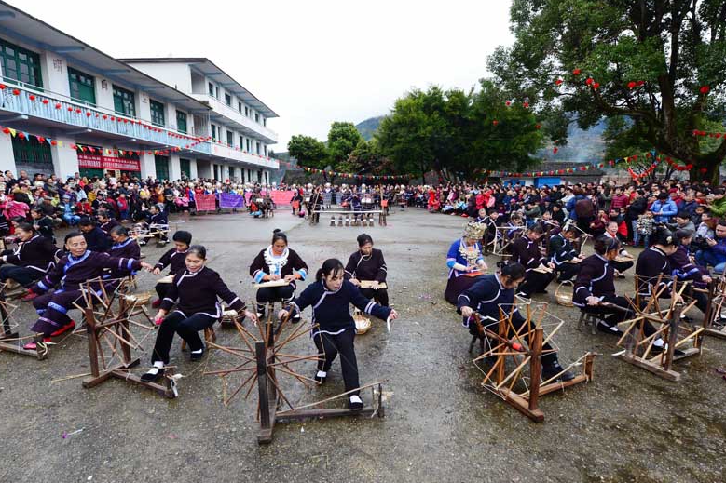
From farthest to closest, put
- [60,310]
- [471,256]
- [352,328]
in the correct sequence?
[471,256]
[60,310]
[352,328]

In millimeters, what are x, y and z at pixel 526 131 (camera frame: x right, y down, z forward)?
(12558, -8494, 30580)

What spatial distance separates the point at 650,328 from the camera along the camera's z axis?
5.10m

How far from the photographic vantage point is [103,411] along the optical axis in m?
3.68

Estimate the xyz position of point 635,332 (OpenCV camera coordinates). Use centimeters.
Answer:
(341, 115, 502)

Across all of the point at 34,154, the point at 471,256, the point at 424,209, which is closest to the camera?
the point at 471,256

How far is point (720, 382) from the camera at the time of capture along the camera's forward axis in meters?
4.50

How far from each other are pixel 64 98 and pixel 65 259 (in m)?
16.5

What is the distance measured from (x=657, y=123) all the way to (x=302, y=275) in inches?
735

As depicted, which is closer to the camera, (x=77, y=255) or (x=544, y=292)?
(x=77, y=255)

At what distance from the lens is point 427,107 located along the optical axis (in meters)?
31.7

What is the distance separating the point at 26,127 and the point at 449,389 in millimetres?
19584

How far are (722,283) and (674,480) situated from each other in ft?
15.2

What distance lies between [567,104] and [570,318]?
15.9 metres

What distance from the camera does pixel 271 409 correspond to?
3.59m

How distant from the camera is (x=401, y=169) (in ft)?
115

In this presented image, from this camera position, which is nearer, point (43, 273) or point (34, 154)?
point (43, 273)

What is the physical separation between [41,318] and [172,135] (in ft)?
73.8

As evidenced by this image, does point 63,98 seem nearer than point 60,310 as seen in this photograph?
No

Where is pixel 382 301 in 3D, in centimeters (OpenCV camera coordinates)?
(30, 94, 619)

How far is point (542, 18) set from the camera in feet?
56.7

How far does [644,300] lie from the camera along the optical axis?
18.9 feet

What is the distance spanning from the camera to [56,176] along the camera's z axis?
54.8 ft
